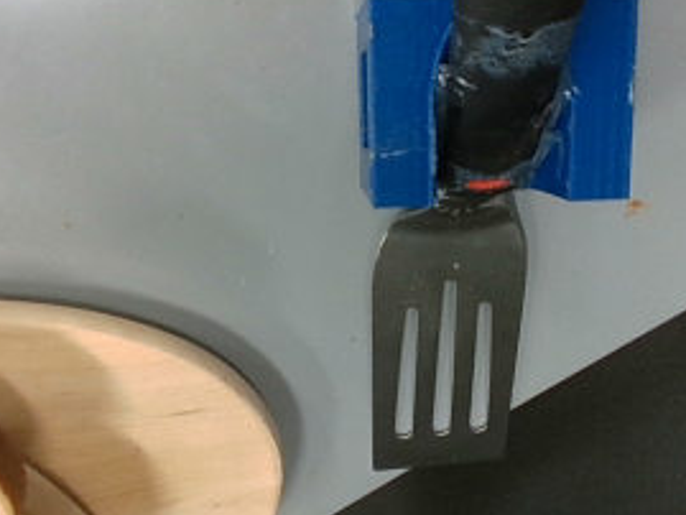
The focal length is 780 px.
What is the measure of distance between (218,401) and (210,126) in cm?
7.1

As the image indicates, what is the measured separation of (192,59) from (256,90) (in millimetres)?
16

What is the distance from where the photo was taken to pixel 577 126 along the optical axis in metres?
0.145

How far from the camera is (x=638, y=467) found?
36.0cm

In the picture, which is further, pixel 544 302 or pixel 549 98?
pixel 544 302

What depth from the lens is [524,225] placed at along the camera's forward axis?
206 mm

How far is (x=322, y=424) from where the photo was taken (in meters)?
0.235

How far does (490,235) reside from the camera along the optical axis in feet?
0.658

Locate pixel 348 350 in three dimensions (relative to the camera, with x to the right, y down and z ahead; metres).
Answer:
(0.001, 0.026, 0.222)

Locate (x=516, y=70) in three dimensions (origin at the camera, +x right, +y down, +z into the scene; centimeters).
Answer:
(3.0, -3.3, 13.5)

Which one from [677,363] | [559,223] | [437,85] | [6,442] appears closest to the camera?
[437,85]

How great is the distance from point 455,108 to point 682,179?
3.54 inches

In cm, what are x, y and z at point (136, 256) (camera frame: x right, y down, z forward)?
(-5.3, 0.0, 20.3)

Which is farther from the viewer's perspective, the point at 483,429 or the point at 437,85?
the point at 483,429

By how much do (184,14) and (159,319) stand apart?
82mm

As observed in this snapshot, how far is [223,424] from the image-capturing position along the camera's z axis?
8.21 inches

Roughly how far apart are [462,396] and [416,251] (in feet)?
0.178

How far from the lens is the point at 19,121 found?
0.185 m

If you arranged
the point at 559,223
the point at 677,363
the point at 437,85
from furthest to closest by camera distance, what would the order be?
the point at 677,363 → the point at 559,223 → the point at 437,85

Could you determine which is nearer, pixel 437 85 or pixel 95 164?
pixel 437 85

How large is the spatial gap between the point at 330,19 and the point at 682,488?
0.918 ft

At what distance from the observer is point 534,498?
372 mm

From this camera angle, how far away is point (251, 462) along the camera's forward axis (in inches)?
8.49
